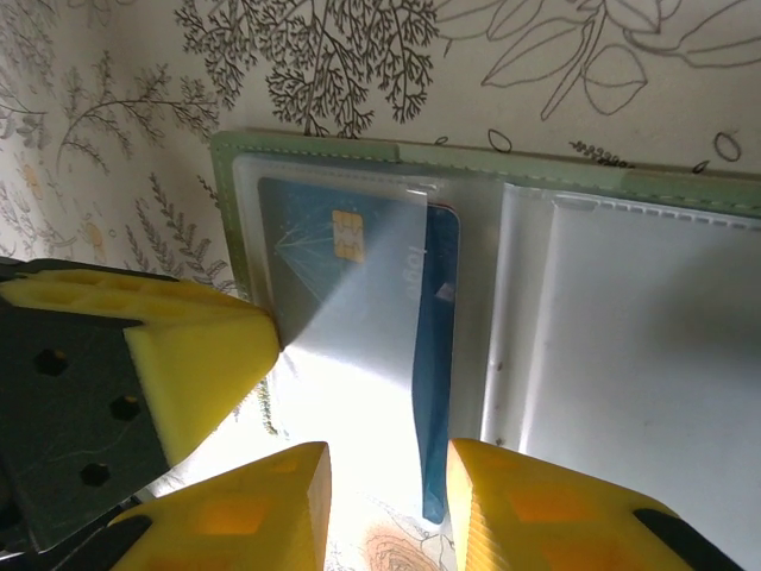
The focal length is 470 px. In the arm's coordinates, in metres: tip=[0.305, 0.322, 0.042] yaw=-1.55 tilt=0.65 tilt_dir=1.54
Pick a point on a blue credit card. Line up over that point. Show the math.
Blue credit card: pixel (436, 345)
Going straight down, the gripper lands at: (437, 413)
Gap right in the picture ≈ -0.001 m
Gap up in the picture ≈ 0.018 m
Picture right, in the arm's axes = (cos(yaw), sin(yaw)) = (cos(-1.55), sin(-1.55)) = (0.021, -1.000)
Picture up, in the arm's axes = (-sin(yaw), cos(yaw)) = (1.000, 0.021)
Move = gap right × picture right + gap up × picture up = -0.001 × (0.021, -1.000) + 0.018 × (1.000, 0.021) = (0.018, 0.001) m
New position = tip + move = (0.305, 0.322) + (0.018, 0.001) = (0.323, 0.323) m
Distance to move = √(0.018² + 0.001²) = 0.018 m
Lined up already (within 0.02 m)? 0.018 < 0.02, so yes
